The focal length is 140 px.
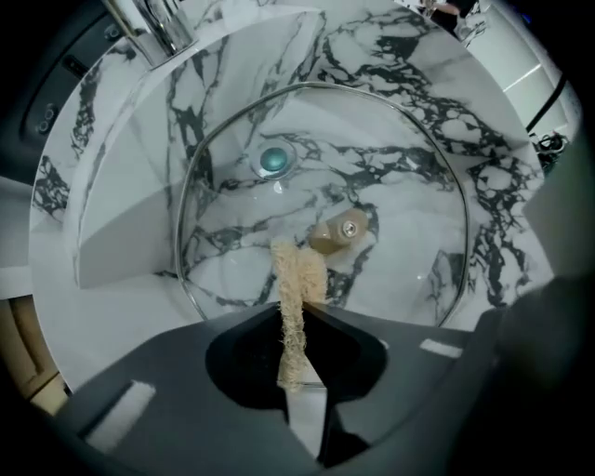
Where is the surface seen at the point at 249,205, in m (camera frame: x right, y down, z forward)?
(-0.053, -0.036, 0.163)

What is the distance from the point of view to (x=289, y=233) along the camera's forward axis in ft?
0.530

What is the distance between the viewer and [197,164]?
0.111 metres

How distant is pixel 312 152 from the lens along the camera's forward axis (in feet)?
0.544

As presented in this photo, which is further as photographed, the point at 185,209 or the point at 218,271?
the point at 218,271

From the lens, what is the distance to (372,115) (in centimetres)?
16.8

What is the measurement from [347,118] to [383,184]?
0.116 meters

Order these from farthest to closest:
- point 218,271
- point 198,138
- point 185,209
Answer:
1. point 218,271
2. point 185,209
3. point 198,138

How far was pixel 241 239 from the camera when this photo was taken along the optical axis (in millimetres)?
161

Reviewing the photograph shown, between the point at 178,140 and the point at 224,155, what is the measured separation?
6.3 cm

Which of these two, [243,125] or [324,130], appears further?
[324,130]

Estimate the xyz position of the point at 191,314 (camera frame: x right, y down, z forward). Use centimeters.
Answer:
(-14.1, 10.9, 15.4)

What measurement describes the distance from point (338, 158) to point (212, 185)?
16.3 centimetres

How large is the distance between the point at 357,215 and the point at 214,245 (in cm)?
17.2

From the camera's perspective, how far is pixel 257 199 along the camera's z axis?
163 mm

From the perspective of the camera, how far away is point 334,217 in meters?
0.147

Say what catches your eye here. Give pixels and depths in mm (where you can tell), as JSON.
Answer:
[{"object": "drain", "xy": [274, 159], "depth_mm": 166}, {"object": "marble sink", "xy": [122, 232]}, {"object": "glass pot lid", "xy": [391, 185]}]

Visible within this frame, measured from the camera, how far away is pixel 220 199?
16.2 cm
